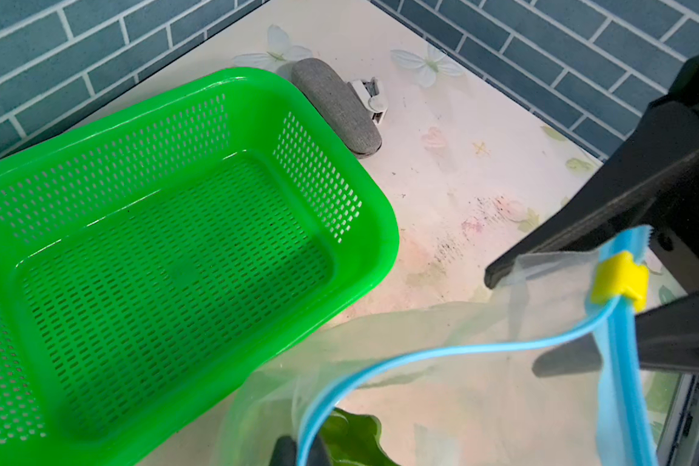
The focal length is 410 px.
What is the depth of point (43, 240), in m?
0.412
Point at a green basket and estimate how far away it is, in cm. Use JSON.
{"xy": [124, 264], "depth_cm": 42.0}
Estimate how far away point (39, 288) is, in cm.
39.9
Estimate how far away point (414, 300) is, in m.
0.449
